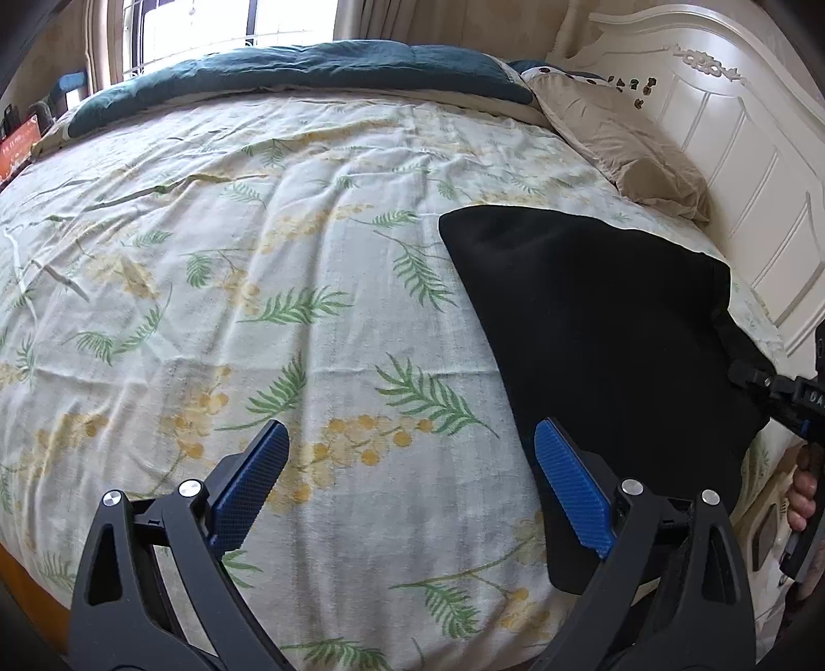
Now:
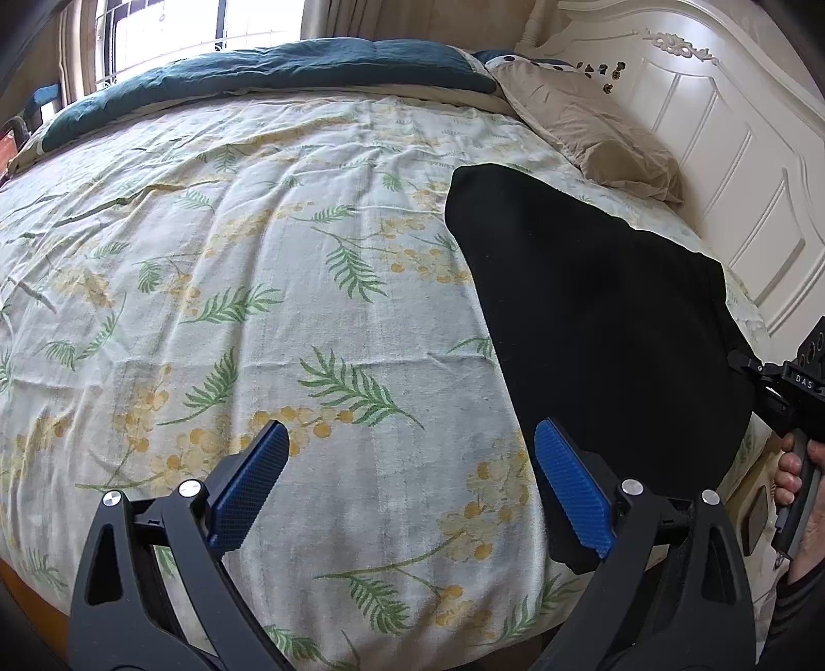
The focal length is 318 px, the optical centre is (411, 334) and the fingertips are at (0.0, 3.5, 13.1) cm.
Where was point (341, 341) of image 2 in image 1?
[416, 349]
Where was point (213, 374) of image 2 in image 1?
[281, 378]
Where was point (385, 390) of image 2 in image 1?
[462, 401]
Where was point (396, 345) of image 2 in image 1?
[470, 356]
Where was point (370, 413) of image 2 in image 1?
[450, 423]
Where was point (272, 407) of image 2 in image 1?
[348, 415]
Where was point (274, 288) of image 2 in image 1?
[341, 291]
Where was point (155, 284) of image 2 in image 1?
[206, 278]
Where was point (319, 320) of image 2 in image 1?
[393, 327]
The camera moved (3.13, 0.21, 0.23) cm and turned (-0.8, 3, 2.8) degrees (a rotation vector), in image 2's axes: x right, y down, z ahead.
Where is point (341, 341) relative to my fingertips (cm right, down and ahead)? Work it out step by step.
Match in image 1: (416, 349)
Lens distortion: small
Corrected for the turn = (416, 349) rotated by (0.8, -3, -2.8) degrees = (400, 345)
Disparity in x = 400 - 341 = 59 px
Pixels from centre = 400 - 411 = -11 px
Depth = (focal length · move right - pixels from centre · move ahead) / disparity = (318 · 3.13 - (-11) · 0.23) / 59 = (995.34 - (-2.53)) / 59 = 997.87 / 59 = 16.9 cm
Right of the camera = (x - centre x) · depth / focal length = (341 - 411) · 16.9 / 318 = -3.7 cm
Down from the camera = (y - centre y) · depth / focal length = (341 - 334) · 16.9 / 318 = 0.4 cm
Offset = (right, down, depth) - fingertips = (-3.7, 0.4, 16.9) - (0.0, 3.5, 13.1) = (-3.7, -3.1, 3.8) cm
If I closed now, would that point be between the fingertips? no
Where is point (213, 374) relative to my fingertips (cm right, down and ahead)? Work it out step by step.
Match in image 1: (281, 378)
Lens distortion: too large to triangulate
Estimated depth ≈ 14.0 cm
Right of the camera ≈ -10.2 cm
Down from the camera ≈ 2.1 cm
Offset = (right, down, depth) - fingertips = (-10.2, 2.1, 14.0) - (0.0, 3.5, 13.1) = (-10.2, -1.4, 0.9) cm
If I closed now, would that point be between the fingertips? no
